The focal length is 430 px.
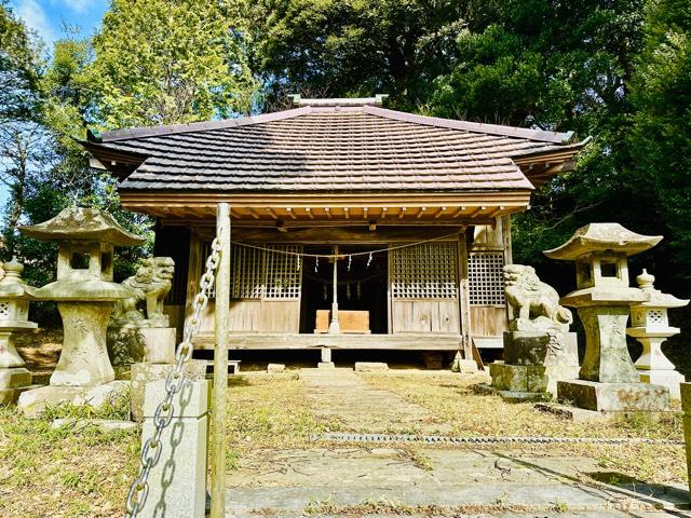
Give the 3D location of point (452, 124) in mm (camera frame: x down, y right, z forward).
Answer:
(-3395, 2713, 10945)

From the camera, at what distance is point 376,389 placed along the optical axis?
258 inches

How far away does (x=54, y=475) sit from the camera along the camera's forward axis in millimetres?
2822

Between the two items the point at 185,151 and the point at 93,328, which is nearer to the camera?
the point at 93,328

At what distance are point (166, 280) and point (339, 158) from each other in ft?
15.3

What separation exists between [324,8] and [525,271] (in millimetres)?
17931

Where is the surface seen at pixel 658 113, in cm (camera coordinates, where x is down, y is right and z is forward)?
(-355, 764, 1059)

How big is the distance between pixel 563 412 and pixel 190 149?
8.49m

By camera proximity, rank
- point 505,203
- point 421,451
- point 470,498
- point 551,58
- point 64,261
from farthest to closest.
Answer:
point 551,58
point 505,203
point 64,261
point 421,451
point 470,498

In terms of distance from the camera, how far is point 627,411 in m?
4.34

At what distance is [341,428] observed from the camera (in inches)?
161

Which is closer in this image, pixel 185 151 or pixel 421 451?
pixel 421 451

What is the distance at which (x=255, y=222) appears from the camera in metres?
9.23

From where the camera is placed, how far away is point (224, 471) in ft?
6.73

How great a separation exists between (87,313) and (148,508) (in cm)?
324

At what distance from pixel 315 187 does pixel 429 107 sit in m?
11.5

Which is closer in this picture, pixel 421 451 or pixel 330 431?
pixel 421 451

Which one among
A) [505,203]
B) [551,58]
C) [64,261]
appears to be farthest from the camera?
[551,58]

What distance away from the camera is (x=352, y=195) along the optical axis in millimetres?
8156

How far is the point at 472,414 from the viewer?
4.62 m

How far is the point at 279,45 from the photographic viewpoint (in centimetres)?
2086

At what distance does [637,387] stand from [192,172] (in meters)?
7.85

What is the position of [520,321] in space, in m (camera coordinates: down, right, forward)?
(0.91, 2.57, 6.36)
